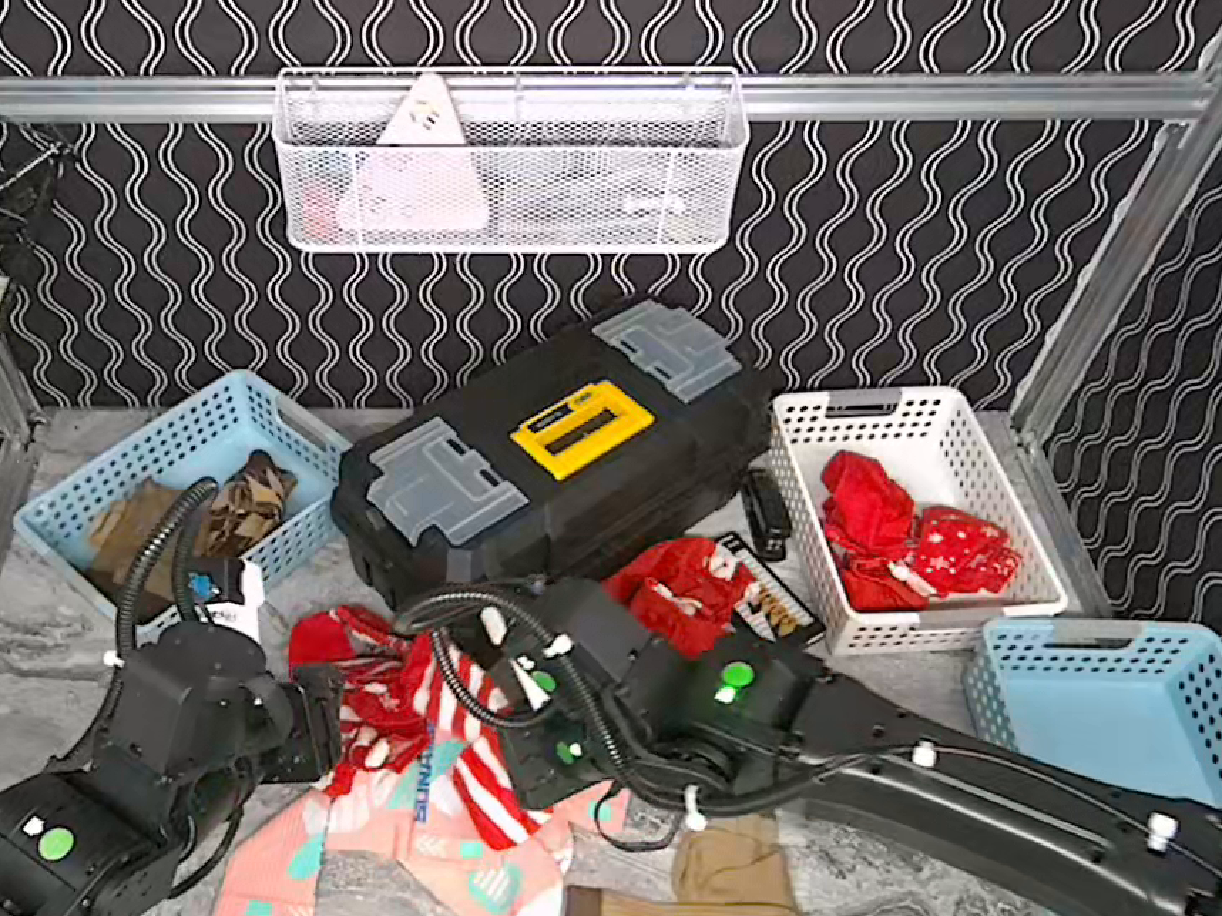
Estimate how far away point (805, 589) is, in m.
1.06
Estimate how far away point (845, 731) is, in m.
0.51
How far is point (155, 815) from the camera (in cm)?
53.0
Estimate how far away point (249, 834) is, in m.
0.91
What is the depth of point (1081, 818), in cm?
45.9
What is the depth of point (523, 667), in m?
0.58
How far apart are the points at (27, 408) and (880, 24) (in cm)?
97.3
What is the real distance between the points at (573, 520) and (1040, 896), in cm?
47.8
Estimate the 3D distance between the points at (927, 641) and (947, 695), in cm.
5.3
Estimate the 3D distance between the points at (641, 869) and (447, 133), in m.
0.65
